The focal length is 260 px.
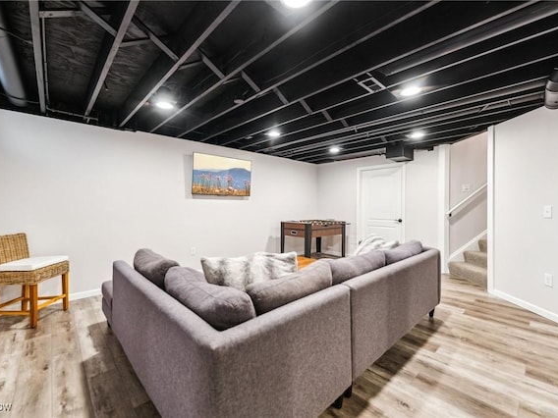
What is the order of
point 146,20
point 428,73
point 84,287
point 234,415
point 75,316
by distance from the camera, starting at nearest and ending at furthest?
1. point 234,415
2. point 146,20
3. point 428,73
4. point 75,316
5. point 84,287

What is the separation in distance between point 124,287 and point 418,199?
486 centimetres

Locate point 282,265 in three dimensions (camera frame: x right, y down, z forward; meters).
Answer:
(0.02, 0.37, 1.70)

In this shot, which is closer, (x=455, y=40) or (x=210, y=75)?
(x=455, y=40)

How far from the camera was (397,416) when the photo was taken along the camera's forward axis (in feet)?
4.84

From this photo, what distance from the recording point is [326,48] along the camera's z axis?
71.3 inches

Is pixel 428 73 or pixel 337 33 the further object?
pixel 428 73

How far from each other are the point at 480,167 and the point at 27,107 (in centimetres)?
660

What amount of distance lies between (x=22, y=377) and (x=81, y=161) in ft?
7.85

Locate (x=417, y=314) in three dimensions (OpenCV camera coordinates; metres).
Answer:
(1.19, 0.91, 2.29)

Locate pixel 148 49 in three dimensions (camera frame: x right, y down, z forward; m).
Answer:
(-1.05, -1.29, 2.08)

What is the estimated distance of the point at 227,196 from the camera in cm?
467

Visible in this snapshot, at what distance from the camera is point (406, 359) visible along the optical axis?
2031mm

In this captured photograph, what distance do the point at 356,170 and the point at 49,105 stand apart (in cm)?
522

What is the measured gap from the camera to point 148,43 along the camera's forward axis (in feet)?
6.51

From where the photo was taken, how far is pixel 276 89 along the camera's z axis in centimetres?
259

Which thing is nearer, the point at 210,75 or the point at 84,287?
the point at 210,75

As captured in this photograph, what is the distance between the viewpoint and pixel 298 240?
5981 millimetres

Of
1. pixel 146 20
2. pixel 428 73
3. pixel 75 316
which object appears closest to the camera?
pixel 146 20

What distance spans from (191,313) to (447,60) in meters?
2.42

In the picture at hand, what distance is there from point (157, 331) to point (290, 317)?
65 cm

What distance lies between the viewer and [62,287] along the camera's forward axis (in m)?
2.94

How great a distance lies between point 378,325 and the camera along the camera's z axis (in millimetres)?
1803
